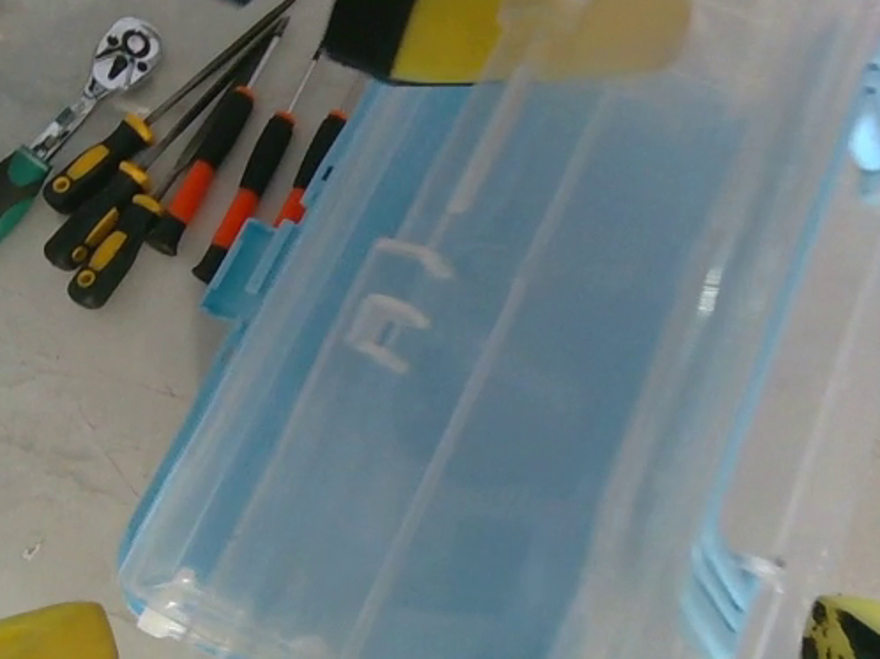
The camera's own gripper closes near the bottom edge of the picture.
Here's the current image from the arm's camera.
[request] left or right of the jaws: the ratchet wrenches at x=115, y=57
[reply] left
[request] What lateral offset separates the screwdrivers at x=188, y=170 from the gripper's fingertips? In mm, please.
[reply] left by 133mm
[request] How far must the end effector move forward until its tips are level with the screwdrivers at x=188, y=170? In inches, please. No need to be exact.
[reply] 11in
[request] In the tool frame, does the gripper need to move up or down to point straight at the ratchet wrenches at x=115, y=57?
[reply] up
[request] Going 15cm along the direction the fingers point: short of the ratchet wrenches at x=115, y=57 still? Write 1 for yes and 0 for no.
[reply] 1
